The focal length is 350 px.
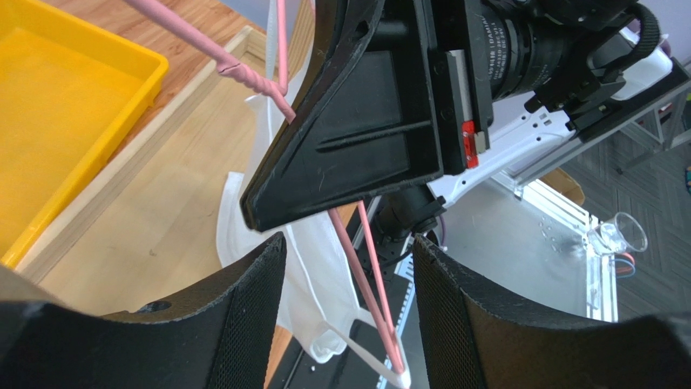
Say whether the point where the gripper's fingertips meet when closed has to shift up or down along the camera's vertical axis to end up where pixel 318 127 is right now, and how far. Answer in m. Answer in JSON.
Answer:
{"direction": "up", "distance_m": 0.045}

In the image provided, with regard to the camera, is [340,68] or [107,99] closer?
[340,68]

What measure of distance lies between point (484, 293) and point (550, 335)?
41mm

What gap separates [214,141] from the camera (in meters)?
0.573

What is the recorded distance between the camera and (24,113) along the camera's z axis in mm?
487

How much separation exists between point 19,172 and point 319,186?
52.9 centimetres

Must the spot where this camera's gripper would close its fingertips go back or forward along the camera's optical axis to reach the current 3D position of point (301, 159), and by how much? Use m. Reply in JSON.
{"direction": "back", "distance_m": 0.022}

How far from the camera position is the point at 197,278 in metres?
0.475

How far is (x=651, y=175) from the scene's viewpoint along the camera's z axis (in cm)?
274.0

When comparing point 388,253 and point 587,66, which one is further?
point 388,253

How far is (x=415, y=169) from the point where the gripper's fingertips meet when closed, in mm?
42

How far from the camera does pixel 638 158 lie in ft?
8.301

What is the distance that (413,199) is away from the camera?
504 mm

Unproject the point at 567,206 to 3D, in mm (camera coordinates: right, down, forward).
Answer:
(529, 19, 847)

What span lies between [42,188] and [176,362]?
0.548 metres

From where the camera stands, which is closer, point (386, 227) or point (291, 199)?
point (291, 199)

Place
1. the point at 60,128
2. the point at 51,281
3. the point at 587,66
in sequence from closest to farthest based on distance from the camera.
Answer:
the point at 587,66 → the point at 51,281 → the point at 60,128

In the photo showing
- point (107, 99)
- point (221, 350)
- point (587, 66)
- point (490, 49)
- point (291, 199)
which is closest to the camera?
point (221, 350)

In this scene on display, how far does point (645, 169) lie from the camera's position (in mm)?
2756

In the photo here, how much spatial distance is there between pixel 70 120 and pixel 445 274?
0.611 meters

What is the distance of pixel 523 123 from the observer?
460 millimetres

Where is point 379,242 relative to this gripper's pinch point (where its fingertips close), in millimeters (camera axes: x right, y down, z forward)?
(50, 57, 445)

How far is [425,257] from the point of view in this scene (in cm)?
12.3

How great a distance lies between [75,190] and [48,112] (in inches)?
6.58

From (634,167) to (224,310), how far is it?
3432 millimetres

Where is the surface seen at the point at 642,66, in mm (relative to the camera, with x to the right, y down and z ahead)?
(286, -128, 339)

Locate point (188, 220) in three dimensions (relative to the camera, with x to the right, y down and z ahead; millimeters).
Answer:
(-234, 32, 503)
